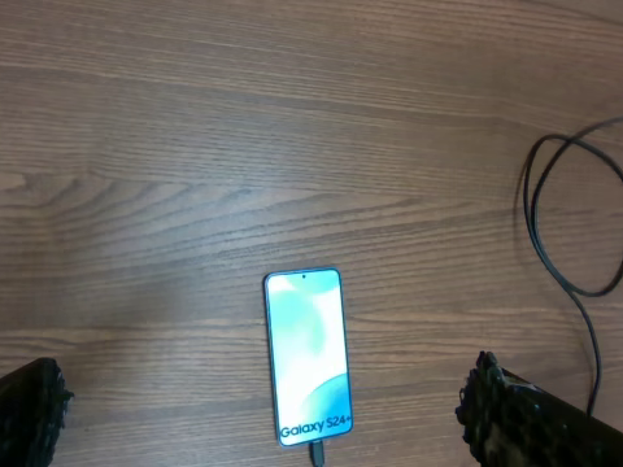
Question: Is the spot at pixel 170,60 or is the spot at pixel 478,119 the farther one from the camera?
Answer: The spot at pixel 478,119.

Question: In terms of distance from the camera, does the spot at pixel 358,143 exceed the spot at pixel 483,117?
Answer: No.

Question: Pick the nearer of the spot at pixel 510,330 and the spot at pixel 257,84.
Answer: The spot at pixel 257,84.

